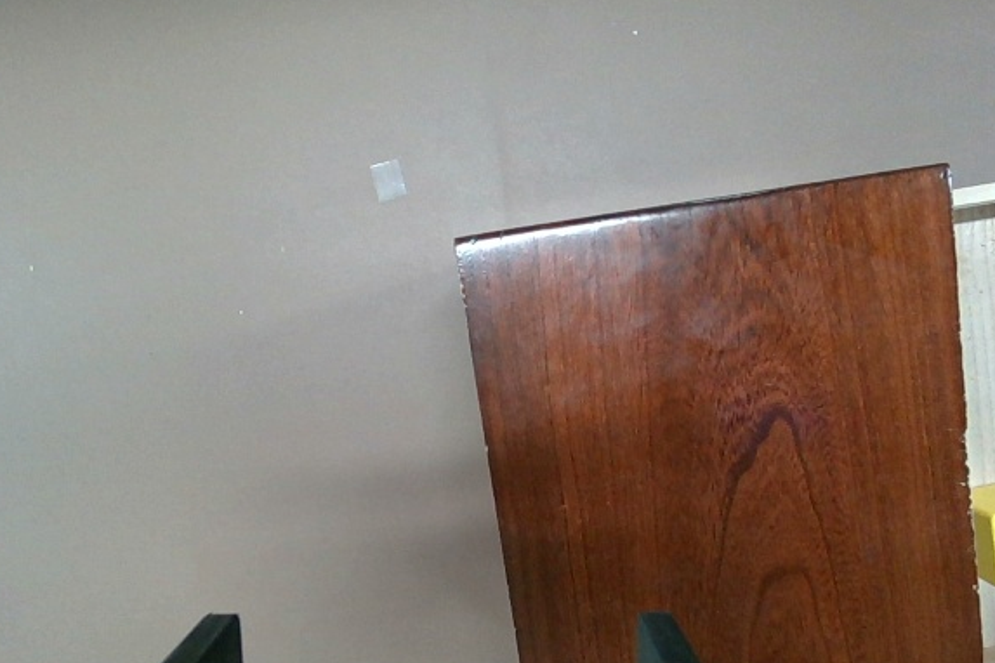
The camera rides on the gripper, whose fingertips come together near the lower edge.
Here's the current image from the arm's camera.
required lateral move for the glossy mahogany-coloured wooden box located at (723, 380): right
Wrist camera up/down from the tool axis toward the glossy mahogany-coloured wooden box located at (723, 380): up
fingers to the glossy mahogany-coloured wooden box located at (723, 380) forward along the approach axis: 196 mm
